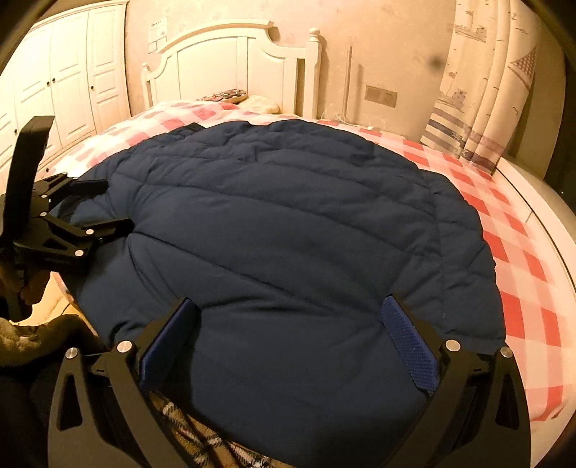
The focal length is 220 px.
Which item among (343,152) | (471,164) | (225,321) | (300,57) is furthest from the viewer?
(300,57)

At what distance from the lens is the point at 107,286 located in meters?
0.119

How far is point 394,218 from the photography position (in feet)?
0.431

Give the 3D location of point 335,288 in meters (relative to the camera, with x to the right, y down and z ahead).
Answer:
(0.023, 0.026, 0.111)

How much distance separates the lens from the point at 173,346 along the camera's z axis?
0.080m

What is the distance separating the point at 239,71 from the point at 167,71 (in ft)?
2.086

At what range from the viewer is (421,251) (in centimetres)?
12.2

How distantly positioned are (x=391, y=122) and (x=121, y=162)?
1.129 m

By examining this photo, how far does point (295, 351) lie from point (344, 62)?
47.15 inches

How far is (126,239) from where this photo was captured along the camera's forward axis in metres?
0.151

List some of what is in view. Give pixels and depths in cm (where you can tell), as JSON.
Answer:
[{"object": "patterned pillow", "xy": [225, 96], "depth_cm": 88.4}, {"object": "white headboard", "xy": [230, 65], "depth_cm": 97.5}, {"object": "jacket", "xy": [288, 216], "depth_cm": 13.1}, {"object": "white wardrobe", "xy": [65, 83]}]

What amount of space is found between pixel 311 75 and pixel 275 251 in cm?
112.2

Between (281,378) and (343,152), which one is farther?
(343,152)

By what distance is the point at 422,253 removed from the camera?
0.398ft

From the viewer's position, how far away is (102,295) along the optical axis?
0.113 metres

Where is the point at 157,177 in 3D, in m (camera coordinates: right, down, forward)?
(-0.130, -0.059, 0.185)

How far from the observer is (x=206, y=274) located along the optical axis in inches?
4.65

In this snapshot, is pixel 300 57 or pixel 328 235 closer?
pixel 328 235
